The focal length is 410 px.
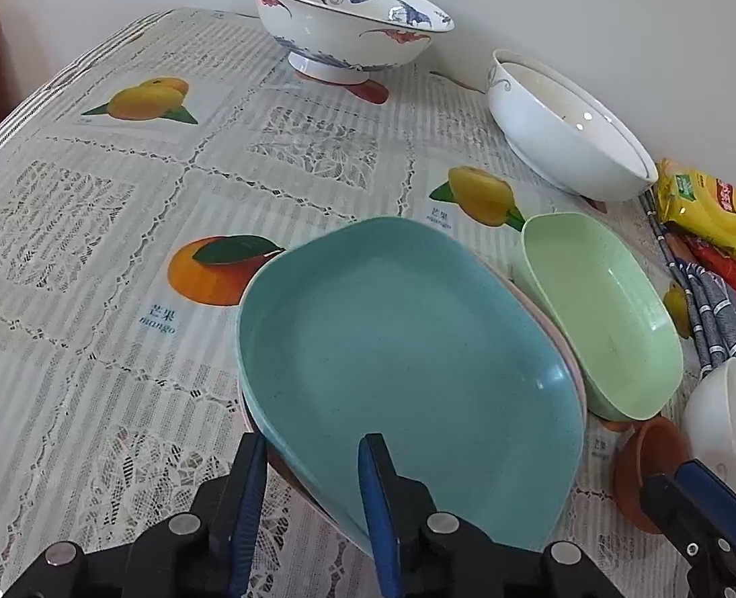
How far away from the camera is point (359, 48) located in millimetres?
269

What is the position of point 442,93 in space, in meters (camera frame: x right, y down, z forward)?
(0.082, -0.212, 0.387)

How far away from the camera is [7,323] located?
0.133 metres

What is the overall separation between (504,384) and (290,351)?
9.9 cm

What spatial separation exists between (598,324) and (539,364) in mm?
111

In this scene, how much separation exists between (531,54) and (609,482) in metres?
0.442

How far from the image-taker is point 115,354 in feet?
0.482

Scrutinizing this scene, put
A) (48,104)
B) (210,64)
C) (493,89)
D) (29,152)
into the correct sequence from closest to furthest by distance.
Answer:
(29,152) → (48,104) → (210,64) → (493,89)

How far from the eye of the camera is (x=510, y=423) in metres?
0.170

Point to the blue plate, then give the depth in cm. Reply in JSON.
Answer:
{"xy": [406, 359], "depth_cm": 17.1}

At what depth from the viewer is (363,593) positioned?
0.420 feet

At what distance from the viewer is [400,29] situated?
0.251m

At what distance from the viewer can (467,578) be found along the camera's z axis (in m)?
0.059

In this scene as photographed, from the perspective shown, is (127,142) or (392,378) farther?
(127,142)

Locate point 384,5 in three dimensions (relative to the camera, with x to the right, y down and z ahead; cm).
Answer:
(2.8, -30.2, 34.8)

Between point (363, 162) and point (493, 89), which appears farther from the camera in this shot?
point (493, 89)

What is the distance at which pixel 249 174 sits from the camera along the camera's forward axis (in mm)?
225

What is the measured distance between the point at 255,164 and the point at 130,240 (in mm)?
89

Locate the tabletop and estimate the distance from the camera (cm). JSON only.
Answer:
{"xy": [62, 252], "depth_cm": 16.1}
